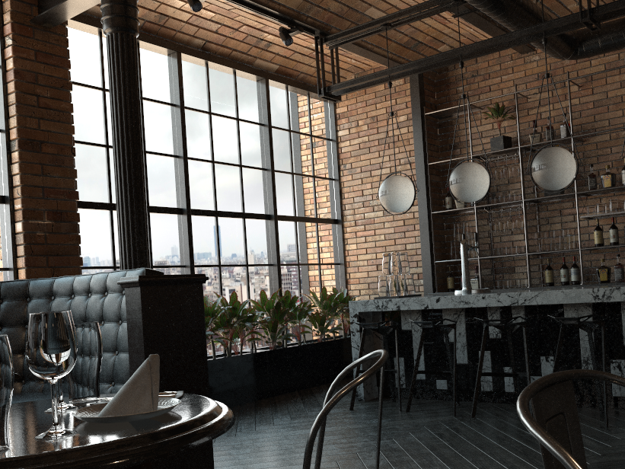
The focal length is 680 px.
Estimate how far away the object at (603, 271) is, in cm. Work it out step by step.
Edges: (603, 257), (603, 283)
True span ≈ 26.6 cm
Span in the image = 283 - 257 = 26 px
Distance from the camera = focal length * true span / span in the image = 680 * 26.6 / 26 = 695.7 cm
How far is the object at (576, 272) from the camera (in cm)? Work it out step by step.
Edges: (574, 256), (576, 284)
True span ≈ 29.9 cm
Span in the image = sqrt((576 - 574)^2 + (284 - 256)^2) = 28 px
Distance from the camera = focal length * true span / span in the image = 680 * 29.9 / 28 = 726.1 cm
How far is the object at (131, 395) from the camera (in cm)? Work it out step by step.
Edges: (76, 418), (159, 356)
True span ≈ 23.2 cm
Span in the image = sqrt((159 - 76)^2 + (418 - 356)^2) = 104 px
Distance from the camera = focal length * true span / span in the image = 680 * 23.2 / 104 = 151.7 cm
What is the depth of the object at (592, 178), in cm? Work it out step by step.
Edges: (591, 163), (592, 190)
True span ≈ 27.5 cm
Span in the image = sqrt((592 - 591)^2 + (190 - 163)^2) = 27 px
Distance from the camera = focal length * true span / span in the image = 680 * 27.5 / 27 = 692.6 cm
